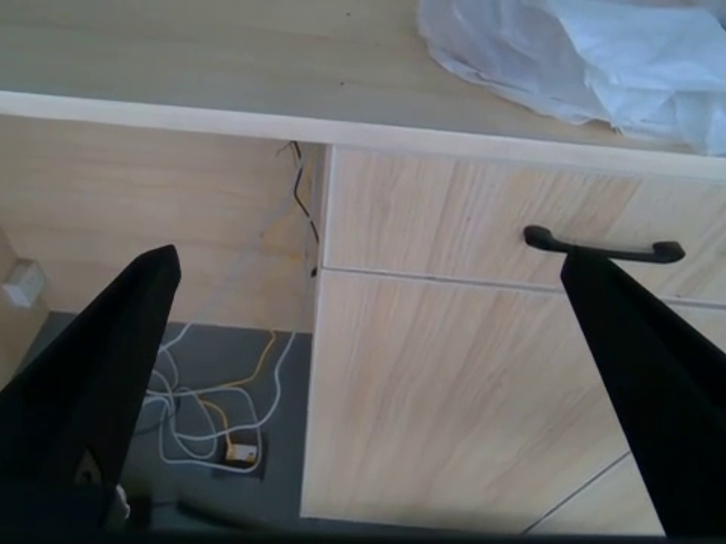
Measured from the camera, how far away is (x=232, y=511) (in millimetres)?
1040

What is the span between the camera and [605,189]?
1.270 feet

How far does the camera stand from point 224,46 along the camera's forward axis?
40.2 centimetres

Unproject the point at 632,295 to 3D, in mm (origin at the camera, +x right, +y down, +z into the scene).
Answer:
(57, 5, 110)

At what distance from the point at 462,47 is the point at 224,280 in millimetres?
893

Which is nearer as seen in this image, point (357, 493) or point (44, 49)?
point (44, 49)

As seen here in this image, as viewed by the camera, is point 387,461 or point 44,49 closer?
point 44,49

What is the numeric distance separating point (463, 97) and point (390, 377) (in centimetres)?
32.6

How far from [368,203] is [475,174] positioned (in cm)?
8.3

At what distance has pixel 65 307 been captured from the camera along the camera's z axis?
1246 millimetres

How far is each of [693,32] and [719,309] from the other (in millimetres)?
294

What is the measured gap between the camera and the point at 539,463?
0.76m

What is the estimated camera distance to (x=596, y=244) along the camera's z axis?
42.6 cm

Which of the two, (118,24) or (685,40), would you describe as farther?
(118,24)

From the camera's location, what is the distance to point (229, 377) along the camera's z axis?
3.960 feet

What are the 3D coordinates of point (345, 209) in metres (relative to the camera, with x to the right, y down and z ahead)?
(-0.014, -0.048, 0.400)

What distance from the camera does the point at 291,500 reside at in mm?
1062
